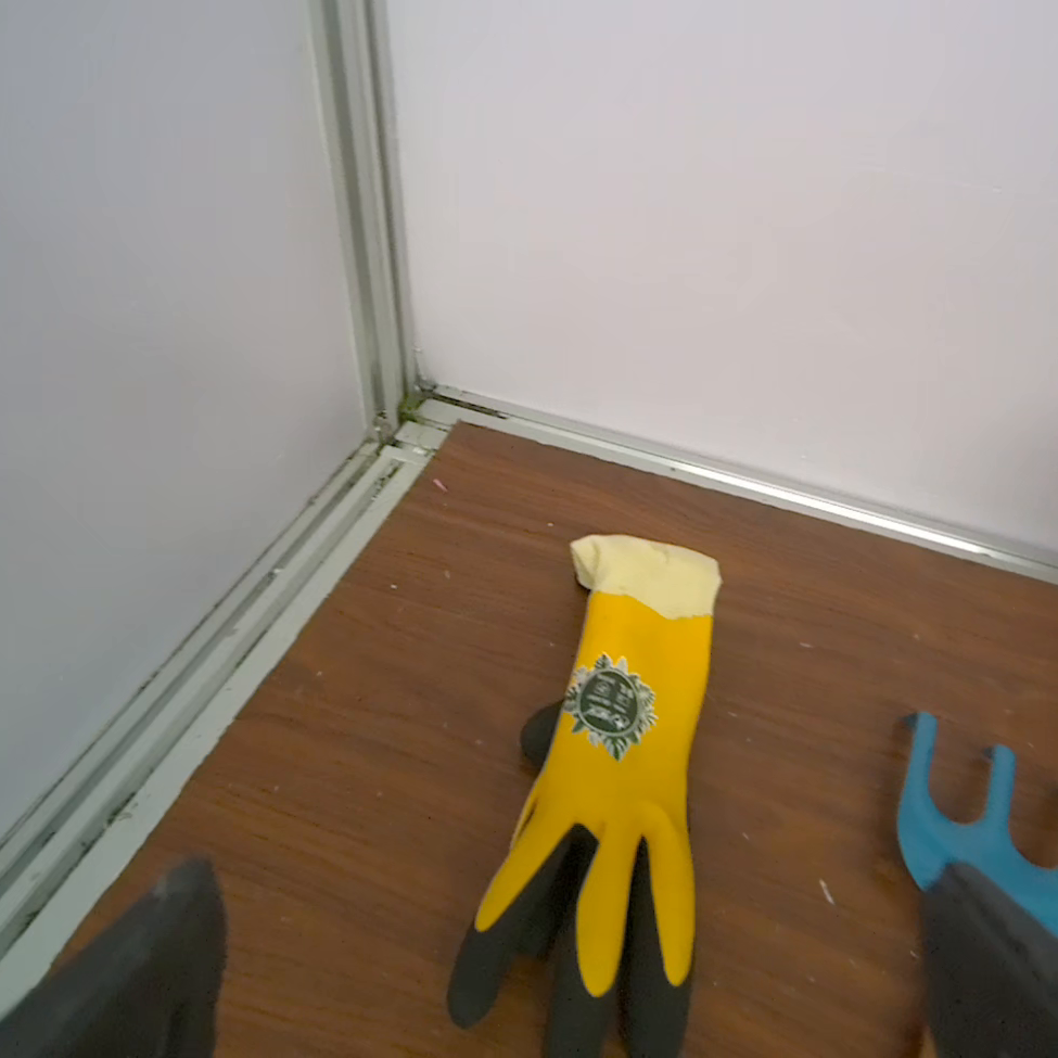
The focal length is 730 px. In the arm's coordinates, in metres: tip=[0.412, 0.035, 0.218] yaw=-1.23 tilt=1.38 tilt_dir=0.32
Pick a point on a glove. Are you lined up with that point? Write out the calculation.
Glove: pixel (601, 806)
Spot straight below the gripper: below the picture
Gap right in the picture ≈ 0.030 m
Gap up in the picture ≈ 0.103 m
Picture right, in the arm's axes = (cos(yaw), sin(yaw)) = (cos(-1.23), sin(-1.23)) = (0.334, -0.942)
Picture up, in the arm's axes = (-sin(yaw), cos(yaw)) = (0.942, 0.334)
Move = gap right × picture right + gap up × picture up = 0.030 × (0.334, -0.942) + 0.103 × (0.942, 0.334) = (0.107, 0.006) m
Target = tip + move = (0.412, 0.035) + (0.107, 0.006) = (0.519, 0.041) m
Distance to move = √(0.107² + 0.006²) = 0.107 m
Lined up (within 0.02 m)? 0.107 ≥ 0.02, so no
